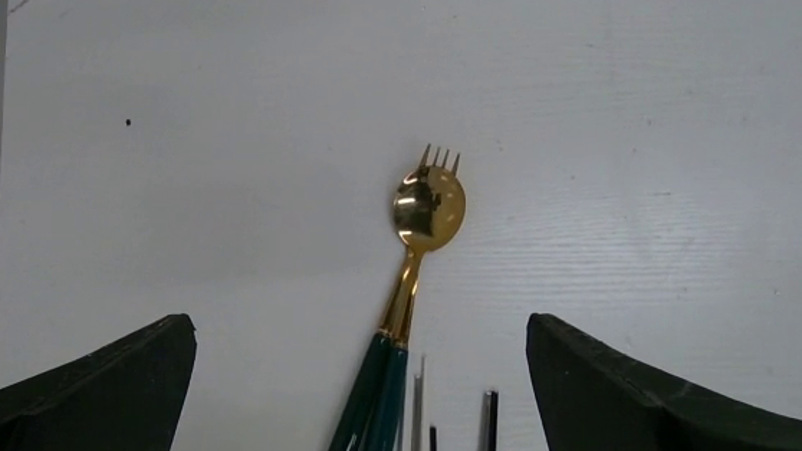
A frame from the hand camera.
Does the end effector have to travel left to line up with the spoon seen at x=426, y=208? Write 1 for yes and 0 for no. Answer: 0
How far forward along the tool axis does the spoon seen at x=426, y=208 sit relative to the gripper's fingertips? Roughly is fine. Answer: About 14 centimetres, forward only.
